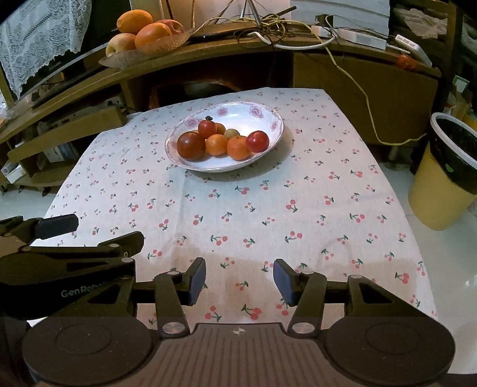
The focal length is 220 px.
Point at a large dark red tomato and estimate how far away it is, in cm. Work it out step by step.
Pixel: (191, 144)
Opposite edges: (176, 145), (205, 147)
Apparent size = √((205 − 176)² + (147 − 145)²) = 29 px
True size ≈ 4.1 cm
Distance = focal length × true size / apparent size = 220 × 4.1 / 29 = 31.1 cm
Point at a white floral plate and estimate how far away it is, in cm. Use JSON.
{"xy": [247, 117], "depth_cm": 35.9}
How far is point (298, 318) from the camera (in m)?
0.061
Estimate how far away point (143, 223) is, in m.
0.267
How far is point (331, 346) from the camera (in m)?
0.046
